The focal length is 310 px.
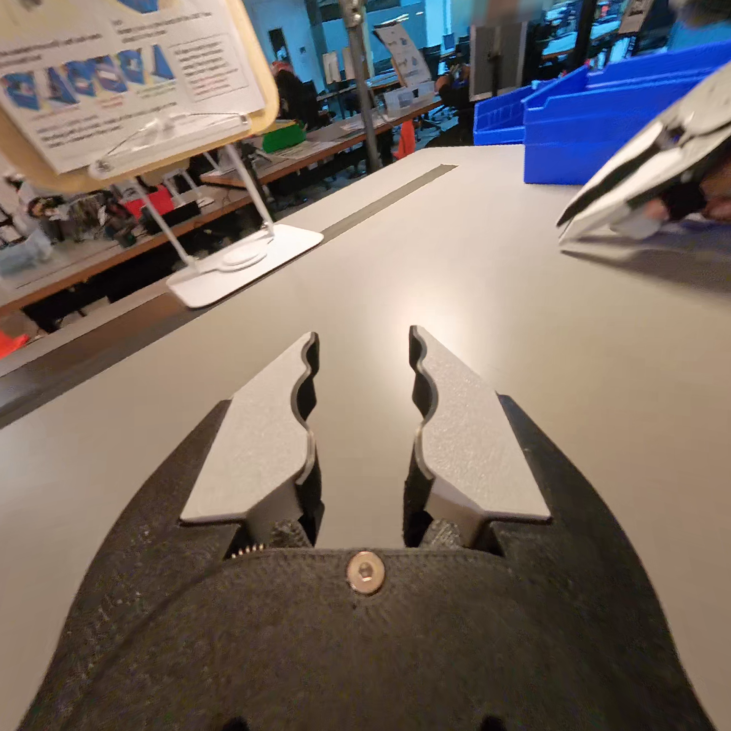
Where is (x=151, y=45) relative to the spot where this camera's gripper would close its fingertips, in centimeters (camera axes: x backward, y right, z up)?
(-21.3, -25.5, 36.6)

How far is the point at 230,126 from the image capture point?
0.420 m

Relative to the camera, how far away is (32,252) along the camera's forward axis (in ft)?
4.581

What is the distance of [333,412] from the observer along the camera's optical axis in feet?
0.780

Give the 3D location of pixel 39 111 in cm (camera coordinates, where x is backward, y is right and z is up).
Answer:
(-33.5, -35.5, 27.7)

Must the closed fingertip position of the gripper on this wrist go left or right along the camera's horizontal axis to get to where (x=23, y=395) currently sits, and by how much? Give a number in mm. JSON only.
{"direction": "left", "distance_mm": 388}

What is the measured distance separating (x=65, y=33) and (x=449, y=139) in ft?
7.903

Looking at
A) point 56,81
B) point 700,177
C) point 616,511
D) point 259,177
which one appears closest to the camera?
point 616,511

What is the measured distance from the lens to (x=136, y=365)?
343 mm

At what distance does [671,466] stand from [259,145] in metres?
2.209

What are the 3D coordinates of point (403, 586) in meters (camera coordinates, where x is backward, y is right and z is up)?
(-0.049, 0.006, -0.035)

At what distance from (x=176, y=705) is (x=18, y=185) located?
283.3cm

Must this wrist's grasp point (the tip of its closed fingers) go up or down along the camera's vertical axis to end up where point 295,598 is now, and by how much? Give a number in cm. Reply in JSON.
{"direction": "down", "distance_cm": 5.2}

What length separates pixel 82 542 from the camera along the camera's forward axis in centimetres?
20.4

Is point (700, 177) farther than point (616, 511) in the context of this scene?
Yes

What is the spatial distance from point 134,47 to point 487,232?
473 millimetres

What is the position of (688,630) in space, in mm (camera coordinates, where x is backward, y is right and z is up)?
(-122, 129, -106)

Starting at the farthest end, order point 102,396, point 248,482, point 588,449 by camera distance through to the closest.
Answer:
point 102,396 → point 588,449 → point 248,482

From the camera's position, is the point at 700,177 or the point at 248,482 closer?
the point at 248,482

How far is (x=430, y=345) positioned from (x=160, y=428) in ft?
0.841

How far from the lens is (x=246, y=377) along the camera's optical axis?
289mm

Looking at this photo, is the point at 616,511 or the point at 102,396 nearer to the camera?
the point at 616,511

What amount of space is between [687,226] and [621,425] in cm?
27.6

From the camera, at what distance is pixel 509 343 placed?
9.83 inches

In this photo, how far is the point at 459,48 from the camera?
361.2 cm

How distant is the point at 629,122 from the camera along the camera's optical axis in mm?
355

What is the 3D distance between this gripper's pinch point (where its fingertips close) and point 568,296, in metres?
0.225
